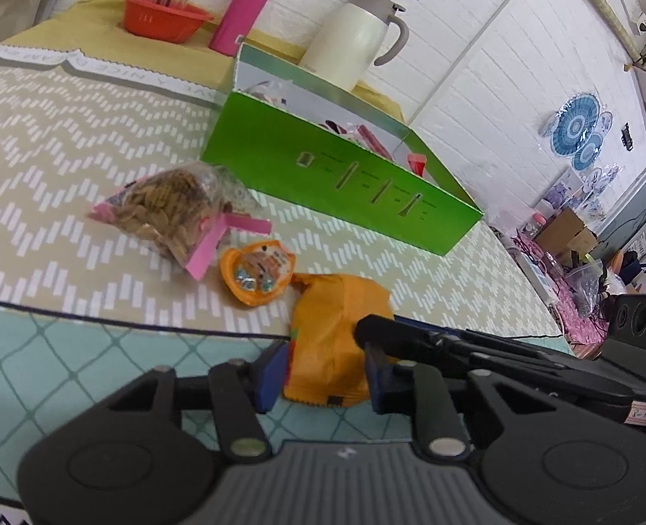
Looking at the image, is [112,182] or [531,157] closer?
[112,182]

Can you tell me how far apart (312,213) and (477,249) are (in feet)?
0.986

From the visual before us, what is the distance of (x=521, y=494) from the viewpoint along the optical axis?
39 mm

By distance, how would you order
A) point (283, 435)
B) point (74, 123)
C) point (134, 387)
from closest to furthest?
1. point (134, 387)
2. point (283, 435)
3. point (74, 123)

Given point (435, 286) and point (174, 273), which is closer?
point (174, 273)

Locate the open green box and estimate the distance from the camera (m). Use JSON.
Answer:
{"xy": [338, 176], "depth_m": 0.263}

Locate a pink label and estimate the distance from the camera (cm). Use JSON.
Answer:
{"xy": [207, 245], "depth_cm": 16.0}

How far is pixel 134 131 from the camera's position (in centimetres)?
22.7

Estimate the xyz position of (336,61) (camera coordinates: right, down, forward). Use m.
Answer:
(0.019, -0.396, 0.583)

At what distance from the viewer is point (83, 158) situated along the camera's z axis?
0.177 meters

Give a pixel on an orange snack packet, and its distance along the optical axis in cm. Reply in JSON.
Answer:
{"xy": [333, 327], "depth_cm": 16.4}

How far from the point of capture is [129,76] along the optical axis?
285 mm

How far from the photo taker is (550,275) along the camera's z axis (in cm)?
107.9

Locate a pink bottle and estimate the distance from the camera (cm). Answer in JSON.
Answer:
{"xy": [243, 4], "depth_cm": 47.1}

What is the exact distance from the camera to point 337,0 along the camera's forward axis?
57.3cm

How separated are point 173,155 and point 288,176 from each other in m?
0.092

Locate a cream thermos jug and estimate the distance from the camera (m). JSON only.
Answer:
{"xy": [352, 36], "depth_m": 0.553}

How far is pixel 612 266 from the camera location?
2032 millimetres

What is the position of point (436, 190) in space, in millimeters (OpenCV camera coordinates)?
(101, -65, 289)

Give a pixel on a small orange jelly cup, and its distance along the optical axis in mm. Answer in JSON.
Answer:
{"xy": [257, 270], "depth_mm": 183}

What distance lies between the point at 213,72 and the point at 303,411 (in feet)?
1.499

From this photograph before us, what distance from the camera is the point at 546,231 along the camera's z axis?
4.511ft

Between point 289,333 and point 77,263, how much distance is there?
4.63 inches
